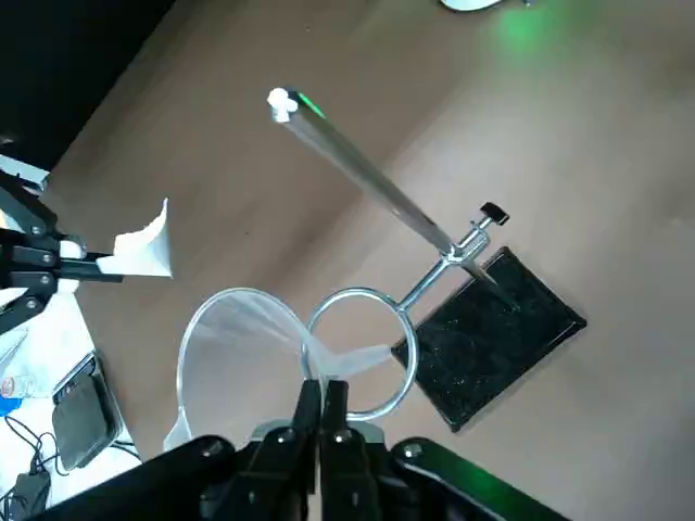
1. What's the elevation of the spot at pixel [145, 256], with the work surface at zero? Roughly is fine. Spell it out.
Three hundred thirty-four millimetres
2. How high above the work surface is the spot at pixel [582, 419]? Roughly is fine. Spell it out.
Zero millimetres
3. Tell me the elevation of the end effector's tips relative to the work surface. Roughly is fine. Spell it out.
Four hundred twenty-three millimetres
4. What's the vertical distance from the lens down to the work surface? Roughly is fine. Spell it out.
Five hundred sixty-five millimetres
